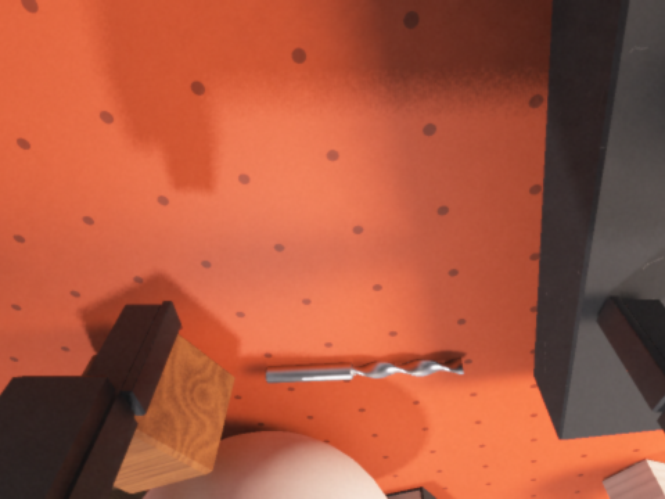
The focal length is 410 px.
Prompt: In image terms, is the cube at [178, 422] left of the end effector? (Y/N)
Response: Y

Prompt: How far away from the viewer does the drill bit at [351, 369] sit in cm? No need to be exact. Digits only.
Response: 16

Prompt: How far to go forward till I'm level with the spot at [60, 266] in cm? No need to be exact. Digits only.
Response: 3

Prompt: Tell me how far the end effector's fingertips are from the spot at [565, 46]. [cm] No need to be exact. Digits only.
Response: 7

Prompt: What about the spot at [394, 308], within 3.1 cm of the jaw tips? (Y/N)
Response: N

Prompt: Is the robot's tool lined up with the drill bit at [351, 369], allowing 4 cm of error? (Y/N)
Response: N

